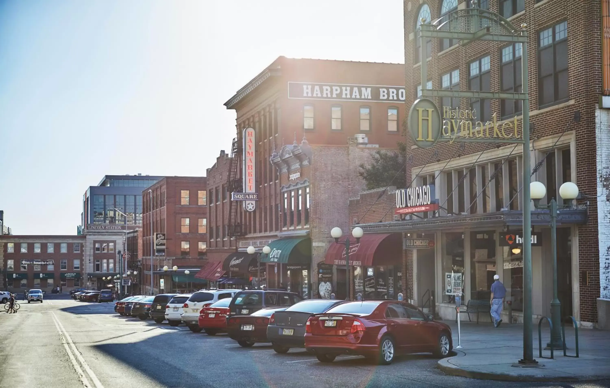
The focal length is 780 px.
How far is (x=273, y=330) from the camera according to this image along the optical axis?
20.3 metres

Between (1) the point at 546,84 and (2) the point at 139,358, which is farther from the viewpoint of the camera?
(1) the point at 546,84

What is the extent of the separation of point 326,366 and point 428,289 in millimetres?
18100

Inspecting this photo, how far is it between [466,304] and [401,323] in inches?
518

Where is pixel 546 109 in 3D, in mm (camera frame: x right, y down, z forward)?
(8080, -2816, 25906)

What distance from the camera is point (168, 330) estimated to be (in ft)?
108

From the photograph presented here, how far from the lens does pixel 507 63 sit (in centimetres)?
2891

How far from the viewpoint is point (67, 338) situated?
27.7 meters

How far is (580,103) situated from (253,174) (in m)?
34.6

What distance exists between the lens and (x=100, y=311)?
60.5 meters

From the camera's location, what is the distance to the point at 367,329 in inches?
667

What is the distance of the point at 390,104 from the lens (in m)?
52.7

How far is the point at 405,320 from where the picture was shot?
18.0m

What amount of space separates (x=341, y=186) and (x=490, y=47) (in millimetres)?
16640

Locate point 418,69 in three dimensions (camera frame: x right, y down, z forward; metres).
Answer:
(5.21, -5.71, 35.69)

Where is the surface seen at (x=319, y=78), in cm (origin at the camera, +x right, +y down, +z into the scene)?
(99, -772, 5200)

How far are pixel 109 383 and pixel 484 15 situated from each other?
11.4 meters

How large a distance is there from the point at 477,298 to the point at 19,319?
96.4 ft

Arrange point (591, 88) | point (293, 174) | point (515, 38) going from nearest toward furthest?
1. point (515, 38)
2. point (591, 88)
3. point (293, 174)

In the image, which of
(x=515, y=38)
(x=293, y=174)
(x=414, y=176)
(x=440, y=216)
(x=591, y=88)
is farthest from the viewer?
(x=293, y=174)

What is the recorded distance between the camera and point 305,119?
51.2 meters

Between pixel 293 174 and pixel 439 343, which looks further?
pixel 293 174

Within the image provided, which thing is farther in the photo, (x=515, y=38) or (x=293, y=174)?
(x=293, y=174)
